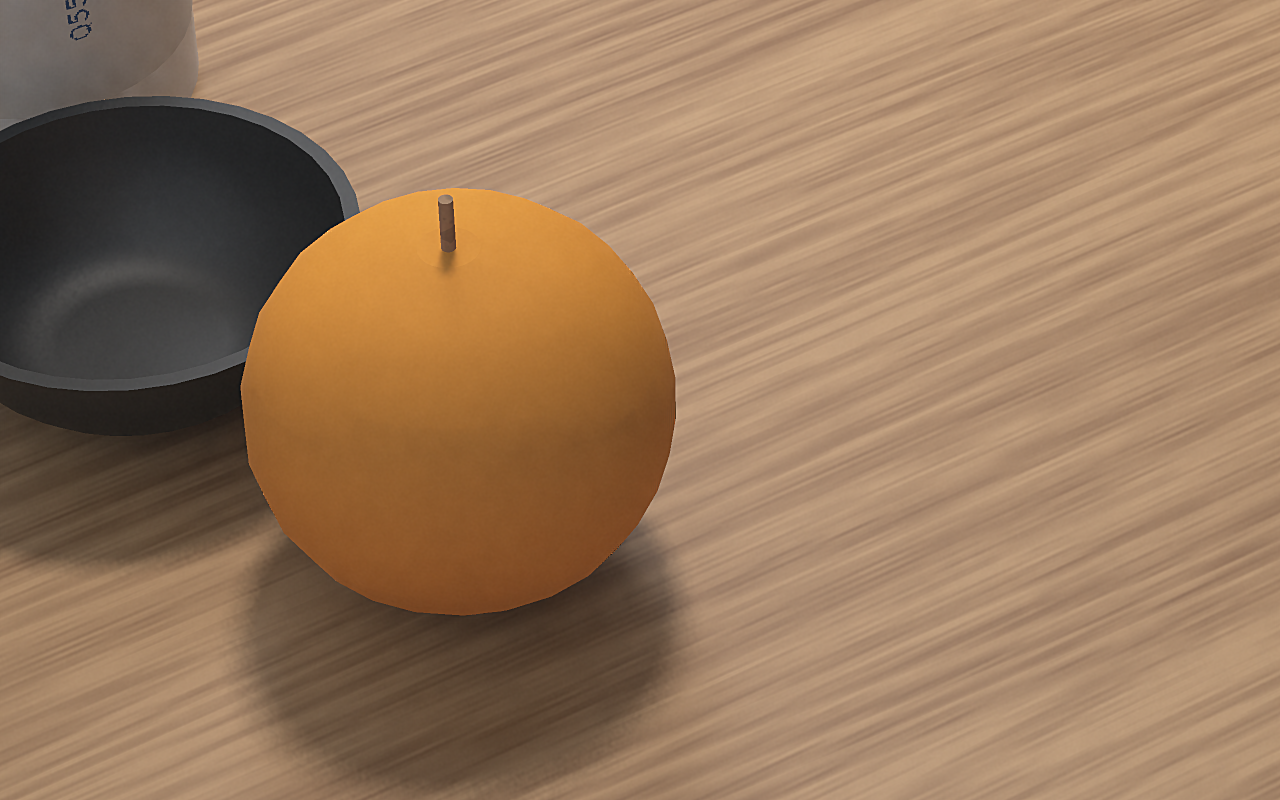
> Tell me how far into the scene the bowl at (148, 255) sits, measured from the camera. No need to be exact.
79 cm
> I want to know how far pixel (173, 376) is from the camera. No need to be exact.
73 cm
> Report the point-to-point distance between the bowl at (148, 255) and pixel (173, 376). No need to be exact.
7 cm
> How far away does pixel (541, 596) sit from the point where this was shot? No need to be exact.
71 cm
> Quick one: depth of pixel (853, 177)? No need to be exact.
81 cm
